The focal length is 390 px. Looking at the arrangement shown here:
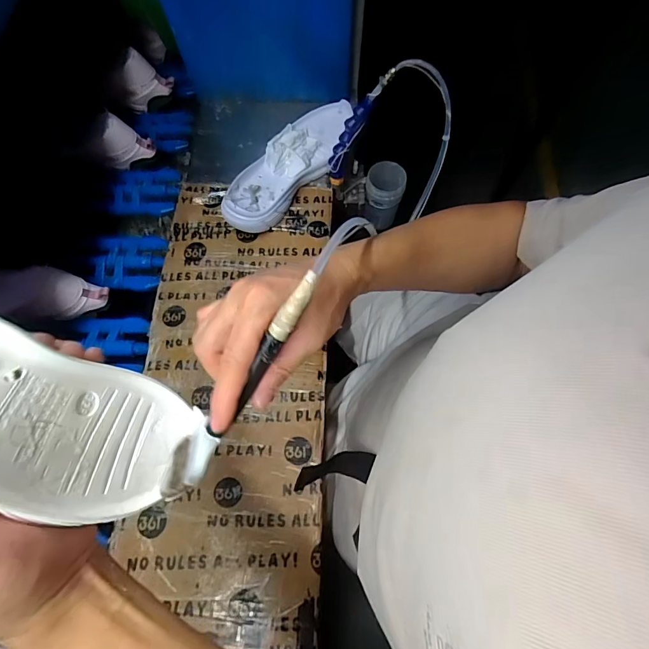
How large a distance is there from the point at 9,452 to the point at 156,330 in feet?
1.18

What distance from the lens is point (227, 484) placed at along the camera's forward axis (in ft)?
1.62

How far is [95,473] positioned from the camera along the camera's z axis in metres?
0.25

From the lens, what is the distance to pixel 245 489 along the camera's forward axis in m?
0.49

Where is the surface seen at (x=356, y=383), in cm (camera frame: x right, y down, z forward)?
(4.8, 8.5, 60.4)

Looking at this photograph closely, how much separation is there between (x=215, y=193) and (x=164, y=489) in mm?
477

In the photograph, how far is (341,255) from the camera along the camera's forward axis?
1.022 ft

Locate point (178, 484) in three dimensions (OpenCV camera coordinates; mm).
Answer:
(-101, 108, 284)

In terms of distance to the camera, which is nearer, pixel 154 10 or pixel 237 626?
pixel 237 626

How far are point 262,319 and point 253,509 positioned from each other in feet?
1.05

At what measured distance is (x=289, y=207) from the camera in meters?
0.60

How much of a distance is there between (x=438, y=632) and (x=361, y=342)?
51.3 centimetres

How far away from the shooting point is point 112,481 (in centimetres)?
26.3

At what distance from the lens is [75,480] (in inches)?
9.42

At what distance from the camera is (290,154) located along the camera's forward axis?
0.61m

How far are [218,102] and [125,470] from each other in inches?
25.95

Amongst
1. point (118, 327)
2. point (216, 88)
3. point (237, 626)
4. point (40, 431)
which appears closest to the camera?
point (40, 431)

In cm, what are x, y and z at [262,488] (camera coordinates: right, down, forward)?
(-7.5, 19.3, 49.4)

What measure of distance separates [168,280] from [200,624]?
420 mm

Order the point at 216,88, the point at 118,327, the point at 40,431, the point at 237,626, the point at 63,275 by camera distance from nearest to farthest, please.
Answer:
the point at 40,431 < the point at 237,626 < the point at 63,275 < the point at 118,327 < the point at 216,88

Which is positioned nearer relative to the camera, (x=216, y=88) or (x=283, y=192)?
(x=283, y=192)

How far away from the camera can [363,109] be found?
0.53 m

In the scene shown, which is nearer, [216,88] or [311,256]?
[311,256]
